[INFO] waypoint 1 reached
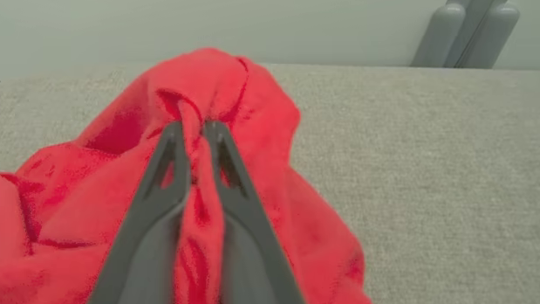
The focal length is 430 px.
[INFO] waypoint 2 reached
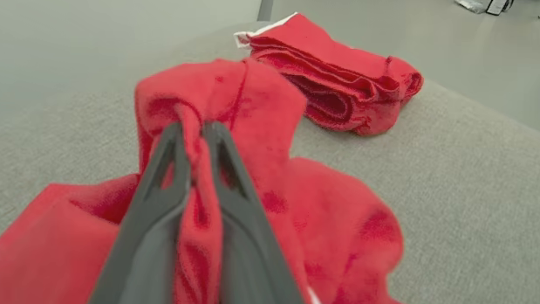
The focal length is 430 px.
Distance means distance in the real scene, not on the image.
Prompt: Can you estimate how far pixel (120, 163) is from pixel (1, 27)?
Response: My estimate is 387 millimetres.

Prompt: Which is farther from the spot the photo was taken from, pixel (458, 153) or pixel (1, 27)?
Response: Pixel (1, 27) lies farther out.

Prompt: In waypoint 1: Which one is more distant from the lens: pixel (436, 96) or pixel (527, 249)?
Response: I'd go with pixel (436, 96).

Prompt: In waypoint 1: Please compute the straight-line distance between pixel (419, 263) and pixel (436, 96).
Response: I'd say 123 millimetres.

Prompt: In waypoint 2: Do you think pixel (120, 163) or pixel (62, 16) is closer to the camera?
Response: pixel (120, 163)

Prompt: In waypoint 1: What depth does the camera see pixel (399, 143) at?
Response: Approximately 258 millimetres.

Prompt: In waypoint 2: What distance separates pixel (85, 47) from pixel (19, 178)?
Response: Close to 466 millimetres.

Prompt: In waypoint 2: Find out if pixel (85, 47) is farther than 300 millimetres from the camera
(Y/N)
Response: Y

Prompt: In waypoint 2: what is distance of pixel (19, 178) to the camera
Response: Depth: 278 millimetres.

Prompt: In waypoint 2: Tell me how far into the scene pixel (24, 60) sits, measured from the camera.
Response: 589 millimetres.

